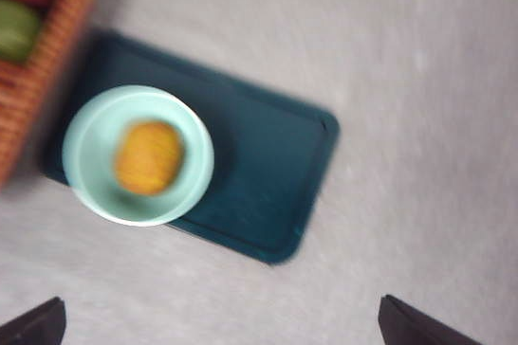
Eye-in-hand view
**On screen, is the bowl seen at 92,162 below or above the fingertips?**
Above

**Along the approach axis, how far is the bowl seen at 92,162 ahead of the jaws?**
Approx. 26.7 cm

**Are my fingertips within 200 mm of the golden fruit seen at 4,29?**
No

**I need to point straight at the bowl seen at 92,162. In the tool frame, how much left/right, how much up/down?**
11.6 cm left, 2.9 cm down

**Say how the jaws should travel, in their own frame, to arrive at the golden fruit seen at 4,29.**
19.4 cm left, 8.1 cm up, 31.1 cm forward

